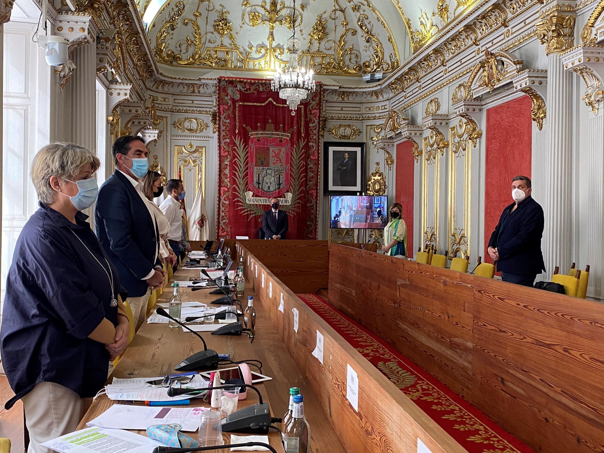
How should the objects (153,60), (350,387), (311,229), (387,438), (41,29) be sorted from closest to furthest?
(387,438) < (350,387) < (41,29) < (153,60) < (311,229)

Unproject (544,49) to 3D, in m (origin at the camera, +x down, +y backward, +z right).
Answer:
(-1.99, -5.97, 2.73)

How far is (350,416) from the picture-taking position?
4.72ft

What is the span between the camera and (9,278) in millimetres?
1810

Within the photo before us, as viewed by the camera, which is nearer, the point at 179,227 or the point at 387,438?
the point at 387,438

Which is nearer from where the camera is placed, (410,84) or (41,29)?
(41,29)

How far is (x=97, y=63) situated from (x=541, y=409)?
576cm

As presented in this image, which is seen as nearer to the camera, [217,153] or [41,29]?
[41,29]

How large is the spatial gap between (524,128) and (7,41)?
5.62 metres

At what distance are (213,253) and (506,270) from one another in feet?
13.9

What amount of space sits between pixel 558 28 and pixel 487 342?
413 centimetres

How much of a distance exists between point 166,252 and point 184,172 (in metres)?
7.51

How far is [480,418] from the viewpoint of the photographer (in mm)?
2812

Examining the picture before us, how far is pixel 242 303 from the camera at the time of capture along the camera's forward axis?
11.8 ft

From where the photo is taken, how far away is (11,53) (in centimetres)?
477

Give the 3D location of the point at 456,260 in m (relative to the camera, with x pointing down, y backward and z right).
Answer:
(0.35, -5.58, 1.63)

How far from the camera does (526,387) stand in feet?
8.33

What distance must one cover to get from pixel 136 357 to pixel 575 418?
1.85 metres

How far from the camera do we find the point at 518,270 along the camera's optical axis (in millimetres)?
4754

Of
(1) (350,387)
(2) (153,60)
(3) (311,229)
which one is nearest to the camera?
(1) (350,387)

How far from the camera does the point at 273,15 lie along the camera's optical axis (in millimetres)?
11266

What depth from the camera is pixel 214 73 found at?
1127 centimetres

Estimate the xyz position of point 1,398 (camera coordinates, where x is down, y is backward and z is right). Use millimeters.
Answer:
(1128, -3477, -1964)
